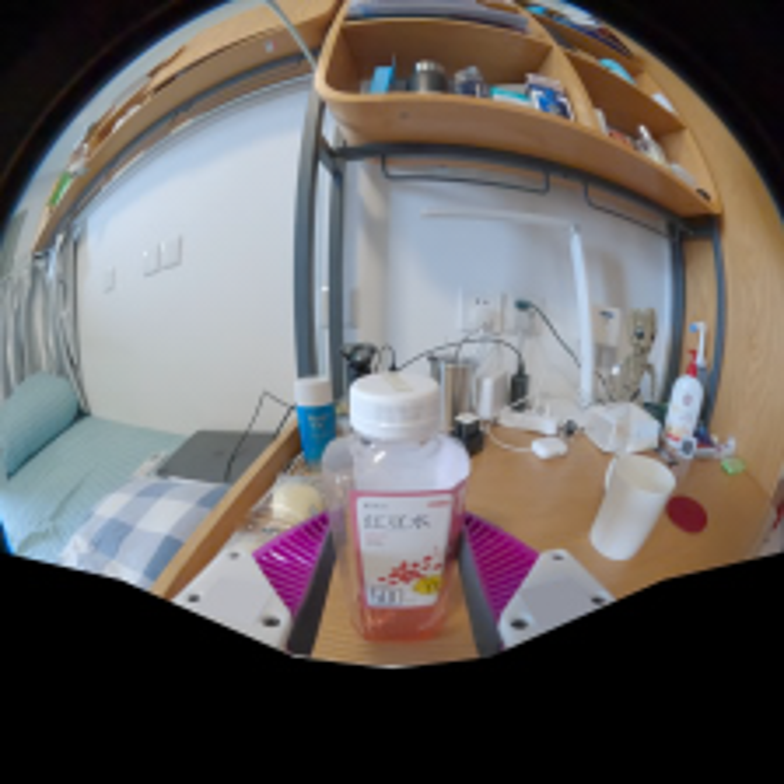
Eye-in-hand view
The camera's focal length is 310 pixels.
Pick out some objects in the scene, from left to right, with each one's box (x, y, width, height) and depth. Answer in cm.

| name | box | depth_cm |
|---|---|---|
| white power strip | [133, 452, 35, 28] | 55.0 |
| gray laptop | [158, 430, 115, 53] | 56.1 |
| blue bottle | [294, 378, 42, 88] | 35.7 |
| white desk lamp | [424, 210, 171, 200] | 52.7 |
| stainless steel cup | [427, 354, 49, 76] | 47.0 |
| white power strip | [497, 410, 59, 24] | 52.2 |
| white plastic cup | [588, 455, 88, 105] | 23.3 |

